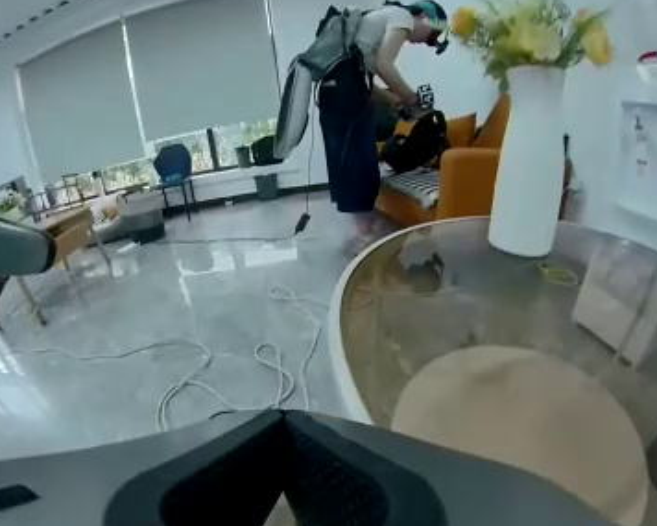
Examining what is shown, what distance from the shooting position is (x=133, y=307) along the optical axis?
45.19 inches

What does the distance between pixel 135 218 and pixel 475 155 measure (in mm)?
2335

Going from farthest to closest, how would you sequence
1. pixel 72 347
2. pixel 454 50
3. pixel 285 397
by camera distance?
pixel 454 50 > pixel 72 347 > pixel 285 397

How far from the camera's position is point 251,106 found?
2.95 meters

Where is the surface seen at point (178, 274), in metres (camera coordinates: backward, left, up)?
(-1.473, 0.869, -0.061)

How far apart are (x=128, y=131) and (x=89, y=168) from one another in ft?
2.48

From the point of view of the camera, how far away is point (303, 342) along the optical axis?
898mm

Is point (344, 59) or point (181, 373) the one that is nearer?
point (181, 373)

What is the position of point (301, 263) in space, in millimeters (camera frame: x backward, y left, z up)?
(-1475, 140, 1)

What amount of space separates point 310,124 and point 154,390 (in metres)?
3.09

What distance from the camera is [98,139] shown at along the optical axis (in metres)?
2.66

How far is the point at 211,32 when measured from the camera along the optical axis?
2.49 metres

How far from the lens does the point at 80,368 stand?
0.76m

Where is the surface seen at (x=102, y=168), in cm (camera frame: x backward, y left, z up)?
(-281.3, 286.0, 126.0)

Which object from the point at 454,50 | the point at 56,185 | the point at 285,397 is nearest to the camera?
the point at 285,397

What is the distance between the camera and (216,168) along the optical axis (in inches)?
126.40

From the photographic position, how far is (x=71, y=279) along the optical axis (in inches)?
59.93

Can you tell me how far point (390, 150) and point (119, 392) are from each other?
172.6cm

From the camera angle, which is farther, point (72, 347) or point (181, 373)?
point (72, 347)

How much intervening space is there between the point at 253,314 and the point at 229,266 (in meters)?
0.55

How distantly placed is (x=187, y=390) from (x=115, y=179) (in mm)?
3585

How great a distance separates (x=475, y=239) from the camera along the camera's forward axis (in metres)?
0.43
